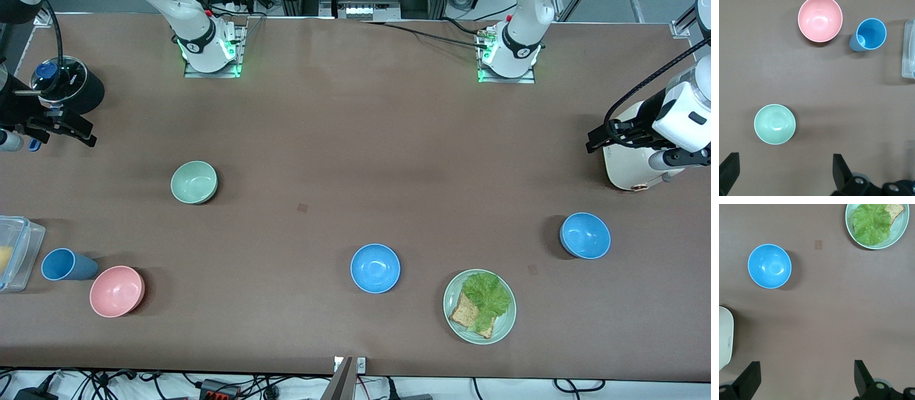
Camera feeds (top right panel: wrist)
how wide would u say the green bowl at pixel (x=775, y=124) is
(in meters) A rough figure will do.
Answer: 0.14 meters.
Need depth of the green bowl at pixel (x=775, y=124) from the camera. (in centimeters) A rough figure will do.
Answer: 56 centimeters.
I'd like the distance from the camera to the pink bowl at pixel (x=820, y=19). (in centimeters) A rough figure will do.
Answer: 52 centimeters.
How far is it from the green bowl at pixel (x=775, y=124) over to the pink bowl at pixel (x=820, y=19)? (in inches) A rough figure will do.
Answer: 15 inches.
